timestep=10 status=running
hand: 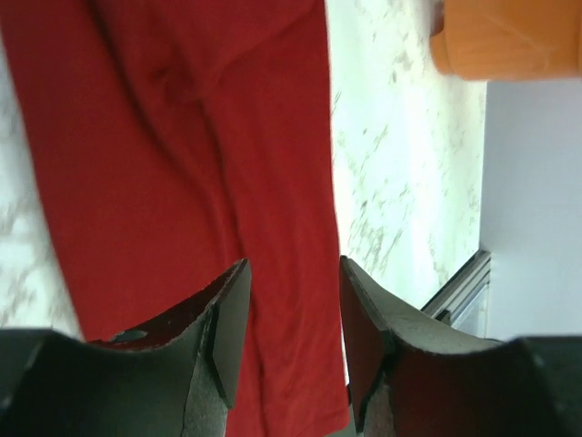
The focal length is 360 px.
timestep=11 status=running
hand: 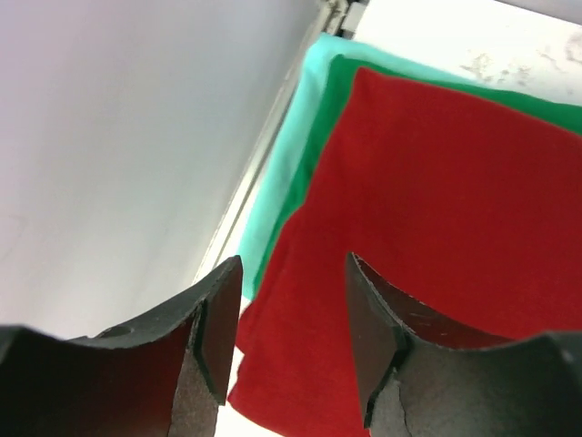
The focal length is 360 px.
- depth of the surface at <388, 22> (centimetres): 25.2
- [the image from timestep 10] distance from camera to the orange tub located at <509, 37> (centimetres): 37.4
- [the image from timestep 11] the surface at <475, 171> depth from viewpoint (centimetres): 19.8
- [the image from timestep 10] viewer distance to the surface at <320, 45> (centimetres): 31.0
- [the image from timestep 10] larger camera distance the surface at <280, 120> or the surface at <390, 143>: surface at <390, 143>
